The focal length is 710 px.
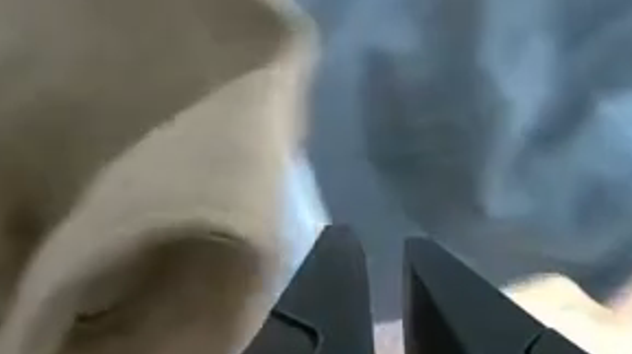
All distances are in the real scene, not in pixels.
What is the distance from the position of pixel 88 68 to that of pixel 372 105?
0.114 m

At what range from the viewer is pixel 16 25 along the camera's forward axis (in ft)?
0.541

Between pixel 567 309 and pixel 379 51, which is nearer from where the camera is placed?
pixel 379 51

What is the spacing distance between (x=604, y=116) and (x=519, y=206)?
0.051m

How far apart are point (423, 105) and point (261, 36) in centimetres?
10.2

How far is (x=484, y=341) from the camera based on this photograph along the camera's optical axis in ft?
0.237

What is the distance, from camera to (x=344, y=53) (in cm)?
26.8

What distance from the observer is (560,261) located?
0.279 m

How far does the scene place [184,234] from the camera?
0.424 feet

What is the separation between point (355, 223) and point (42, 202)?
11.9cm

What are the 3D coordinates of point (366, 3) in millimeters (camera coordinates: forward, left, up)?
(271, -20, 67)

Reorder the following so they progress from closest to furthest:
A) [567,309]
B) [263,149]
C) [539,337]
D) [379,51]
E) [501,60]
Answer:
[539,337] < [263,149] < [501,60] < [379,51] < [567,309]

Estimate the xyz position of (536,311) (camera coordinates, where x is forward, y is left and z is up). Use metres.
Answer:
(0.405, -0.128, -0.078)

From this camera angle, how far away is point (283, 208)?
5.01 inches

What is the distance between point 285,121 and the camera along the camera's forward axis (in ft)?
0.455

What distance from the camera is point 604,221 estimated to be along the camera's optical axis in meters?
0.264

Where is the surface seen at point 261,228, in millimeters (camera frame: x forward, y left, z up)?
(123, 9, -9)

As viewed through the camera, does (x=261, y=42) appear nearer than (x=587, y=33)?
Yes

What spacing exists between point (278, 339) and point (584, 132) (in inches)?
8.61

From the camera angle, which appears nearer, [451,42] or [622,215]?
[451,42]

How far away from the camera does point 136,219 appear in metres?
0.132

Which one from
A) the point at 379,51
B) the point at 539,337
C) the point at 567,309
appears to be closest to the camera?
the point at 539,337

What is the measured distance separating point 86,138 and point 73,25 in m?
0.030
